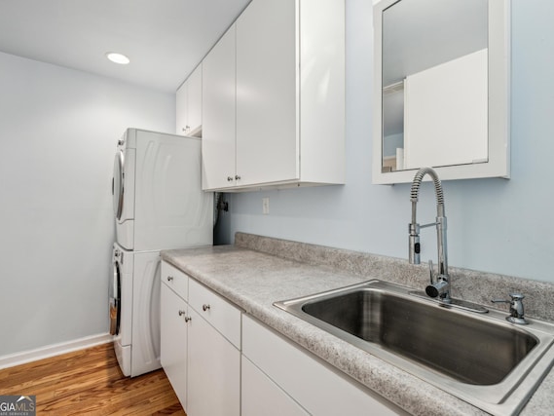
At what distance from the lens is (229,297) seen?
1081 mm

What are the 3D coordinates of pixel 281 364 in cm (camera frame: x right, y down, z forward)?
(1, 44, 80)

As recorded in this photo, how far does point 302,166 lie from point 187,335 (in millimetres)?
1063

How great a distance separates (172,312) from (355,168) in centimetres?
137

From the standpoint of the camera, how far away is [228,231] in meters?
2.54

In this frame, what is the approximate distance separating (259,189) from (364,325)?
1.19 m

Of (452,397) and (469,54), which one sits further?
(469,54)

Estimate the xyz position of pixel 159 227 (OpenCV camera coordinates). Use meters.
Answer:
(-0.86, 0.14, 2.10)

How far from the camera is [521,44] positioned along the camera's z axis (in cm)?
86

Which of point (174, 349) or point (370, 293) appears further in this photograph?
point (174, 349)

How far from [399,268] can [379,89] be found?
0.76 meters

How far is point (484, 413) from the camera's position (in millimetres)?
427

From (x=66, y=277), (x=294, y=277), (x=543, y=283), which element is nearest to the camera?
(x=543, y=283)

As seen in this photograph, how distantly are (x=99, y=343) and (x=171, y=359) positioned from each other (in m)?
1.25

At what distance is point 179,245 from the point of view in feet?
7.19

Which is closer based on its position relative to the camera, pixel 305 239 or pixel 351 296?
pixel 351 296

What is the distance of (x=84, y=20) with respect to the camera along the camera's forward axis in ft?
6.05

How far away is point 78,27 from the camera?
192 cm

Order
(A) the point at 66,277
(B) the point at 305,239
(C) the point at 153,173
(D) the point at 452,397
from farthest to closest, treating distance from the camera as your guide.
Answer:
(A) the point at 66,277, (C) the point at 153,173, (B) the point at 305,239, (D) the point at 452,397

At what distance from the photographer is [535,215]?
0.82 m

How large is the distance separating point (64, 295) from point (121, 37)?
6.96 feet

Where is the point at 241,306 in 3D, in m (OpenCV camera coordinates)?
(-0.12, 0.35, 1.00)

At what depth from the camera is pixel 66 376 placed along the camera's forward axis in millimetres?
2090
